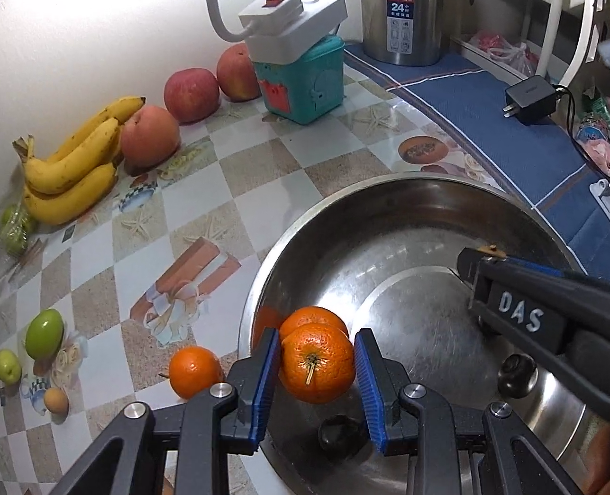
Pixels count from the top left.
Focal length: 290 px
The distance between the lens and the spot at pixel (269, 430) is 13 cm.
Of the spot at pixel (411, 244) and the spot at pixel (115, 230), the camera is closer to the spot at pixel (411, 244).
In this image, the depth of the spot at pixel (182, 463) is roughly 5 cm.
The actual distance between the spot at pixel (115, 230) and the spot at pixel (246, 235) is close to 15 cm.
